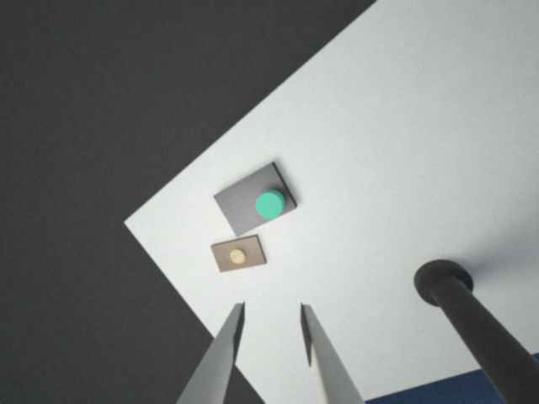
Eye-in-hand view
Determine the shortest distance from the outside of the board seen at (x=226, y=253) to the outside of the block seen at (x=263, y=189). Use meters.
0.011 m
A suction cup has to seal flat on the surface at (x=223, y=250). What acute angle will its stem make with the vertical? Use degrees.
0 degrees
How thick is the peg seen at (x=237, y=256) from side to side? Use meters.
0.033 m
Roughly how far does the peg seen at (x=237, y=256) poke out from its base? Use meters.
0.007 m
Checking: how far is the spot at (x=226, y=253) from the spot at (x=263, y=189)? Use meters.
0.175 m
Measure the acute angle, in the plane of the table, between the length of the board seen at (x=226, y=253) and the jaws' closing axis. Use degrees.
19 degrees
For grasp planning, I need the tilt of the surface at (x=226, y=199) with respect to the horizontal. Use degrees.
0 degrees
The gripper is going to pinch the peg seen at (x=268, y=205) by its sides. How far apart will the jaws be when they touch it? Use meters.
0.049 m
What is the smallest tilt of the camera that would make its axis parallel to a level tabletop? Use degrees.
70 degrees
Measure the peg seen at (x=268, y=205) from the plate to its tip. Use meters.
0.026 m
